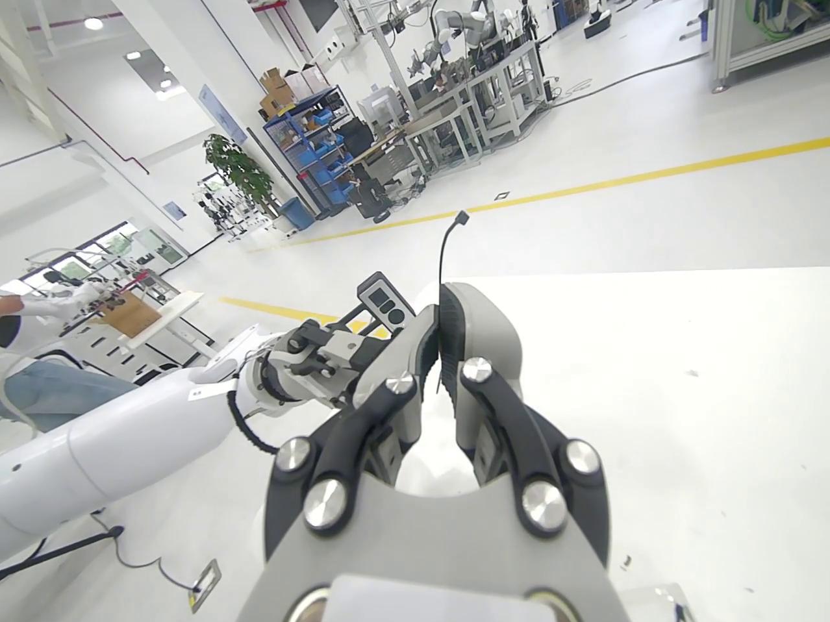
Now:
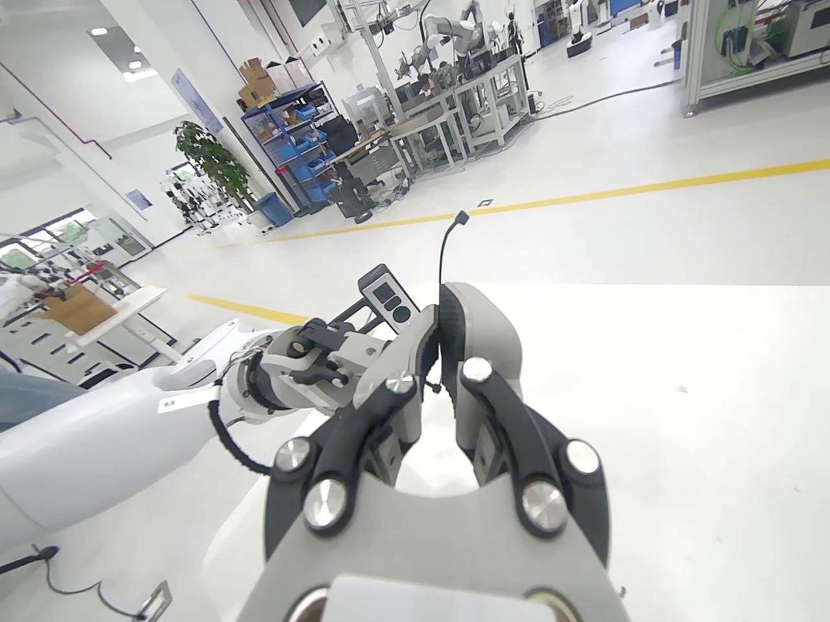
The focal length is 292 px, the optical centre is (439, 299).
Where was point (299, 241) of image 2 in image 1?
[321, 243]
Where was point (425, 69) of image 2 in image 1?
[438, 64]
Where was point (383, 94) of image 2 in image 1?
[397, 93]
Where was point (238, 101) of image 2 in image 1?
[260, 111]
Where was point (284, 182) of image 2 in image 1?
[306, 187]
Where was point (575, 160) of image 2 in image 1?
[594, 146]
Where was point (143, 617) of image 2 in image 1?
[198, 589]
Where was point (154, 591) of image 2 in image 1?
[206, 567]
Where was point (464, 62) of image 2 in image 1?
[476, 54]
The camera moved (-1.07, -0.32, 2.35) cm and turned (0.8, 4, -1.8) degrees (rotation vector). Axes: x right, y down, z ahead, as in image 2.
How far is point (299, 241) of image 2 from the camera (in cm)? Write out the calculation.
In image 1: (321, 243)
Lens distortion: small
Corrected for the turn = (321, 243) rotated by (-0.8, -4, 1.8) degrees = (299, 241)
Shift in x = 299 - 299 = 0 px, too small to triangulate
Depth ≈ 413.2 cm
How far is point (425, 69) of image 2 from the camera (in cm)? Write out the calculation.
In image 1: (438, 64)
Lens distortion: small
Corrected for the turn = (438, 64) rotated by (-0.8, -4, 1.8) degrees = (425, 70)
Shift in y = 70 - 69 = 1 px, too small to triangulate
Depth ≈ 379.9 cm
